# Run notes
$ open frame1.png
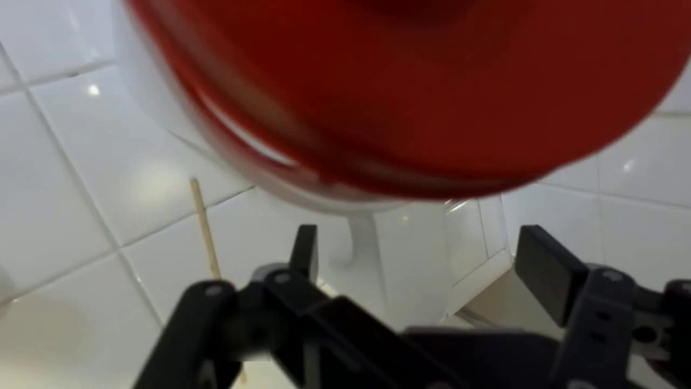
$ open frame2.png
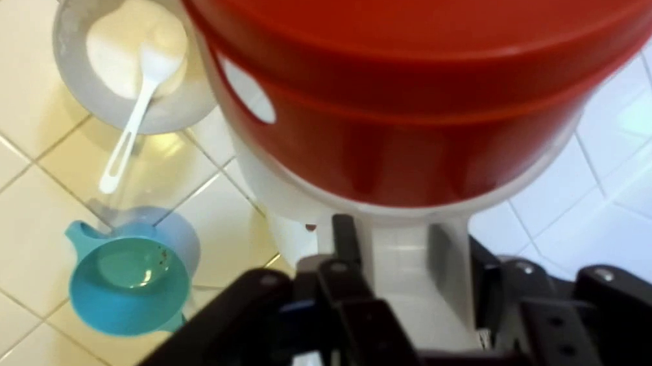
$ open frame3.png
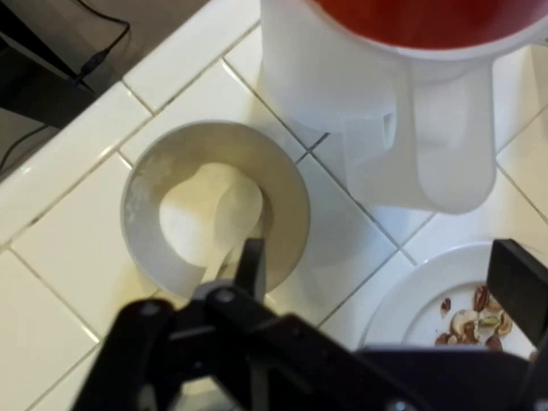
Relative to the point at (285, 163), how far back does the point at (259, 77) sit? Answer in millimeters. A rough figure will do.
Along the depth axis, the point at (259, 77) lies beyond the point at (285, 163) by 54 mm.
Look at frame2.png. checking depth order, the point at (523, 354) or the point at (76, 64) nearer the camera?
Between the point at (523, 354) and the point at (76, 64), the lens is nearest to the point at (523, 354).
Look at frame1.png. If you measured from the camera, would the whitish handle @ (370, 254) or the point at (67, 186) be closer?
Checking the whitish handle @ (370, 254) against the point at (67, 186), the one with less depth is the point at (67, 186).
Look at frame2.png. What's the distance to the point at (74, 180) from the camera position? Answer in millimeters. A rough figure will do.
The point at (74, 180) lies at roughly 418 mm from the camera.
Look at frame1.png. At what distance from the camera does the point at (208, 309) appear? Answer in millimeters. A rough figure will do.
Measured from the camera, the point at (208, 309) is 100 mm away.
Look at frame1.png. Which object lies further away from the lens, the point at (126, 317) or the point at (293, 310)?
Out of the point at (126, 317) and the point at (293, 310), the one further from the camera is the point at (126, 317).
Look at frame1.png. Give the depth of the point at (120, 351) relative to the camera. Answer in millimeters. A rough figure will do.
From the lens, the point at (120, 351) is about 279 mm away.
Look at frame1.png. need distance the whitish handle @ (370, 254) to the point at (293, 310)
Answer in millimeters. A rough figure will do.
In the real scene, the whitish handle @ (370, 254) and the point at (293, 310) are separated by 284 mm, point to point.
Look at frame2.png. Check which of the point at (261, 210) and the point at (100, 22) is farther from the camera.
In terms of distance to the camera, between the point at (261, 210) and the point at (100, 22) the larger belongs to the point at (261, 210).
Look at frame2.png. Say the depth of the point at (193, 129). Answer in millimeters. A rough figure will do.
The point at (193, 129) lies at roughly 436 mm from the camera.
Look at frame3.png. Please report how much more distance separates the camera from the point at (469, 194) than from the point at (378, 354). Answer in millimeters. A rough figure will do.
The additional distance from the camera to the point at (469, 194), beyond the point at (378, 354), is 49 mm.
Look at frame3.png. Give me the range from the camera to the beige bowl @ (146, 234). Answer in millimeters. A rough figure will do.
In camera coordinates, the beige bowl @ (146, 234) has a depth of 297 mm.
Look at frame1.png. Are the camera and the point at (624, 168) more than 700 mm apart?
No.
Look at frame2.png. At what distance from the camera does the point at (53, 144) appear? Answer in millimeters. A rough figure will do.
The z-distance from the camera to the point at (53, 144) is 404 mm.
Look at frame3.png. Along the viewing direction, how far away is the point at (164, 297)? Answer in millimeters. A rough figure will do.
Along the camera's viewing axis, the point at (164, 297) is 338 mm out.
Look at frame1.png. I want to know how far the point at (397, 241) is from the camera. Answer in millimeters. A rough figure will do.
Seen from the camera, the point at (397, 241) lies at a depth of 397 mm.
